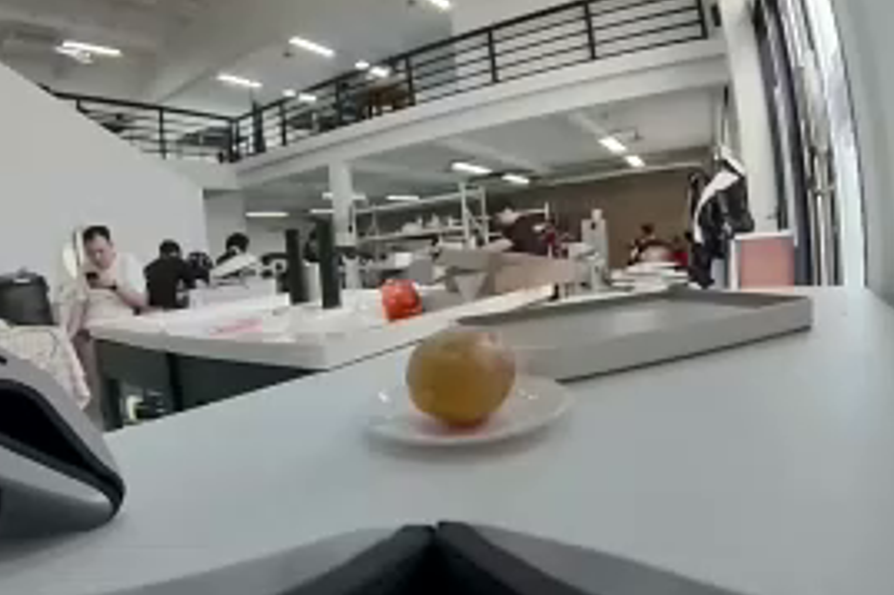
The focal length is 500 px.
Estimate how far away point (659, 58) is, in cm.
497.8
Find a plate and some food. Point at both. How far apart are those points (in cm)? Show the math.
Plate: at (536, 400), depth ≈ 35.6 cm
Food: at (463, 370), depth ≈ 31.8 cm
Gap across the image ≈ 6.4 cm
Depth gap = 35.6 - 31.8 = 3.8 cm
Distance = sqrt(gap across the image^2 + depth gap^2) = sqrt(6.4^2 + 3.8^2) = 7.4 cm
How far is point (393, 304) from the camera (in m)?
1.107
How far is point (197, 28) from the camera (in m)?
6.612
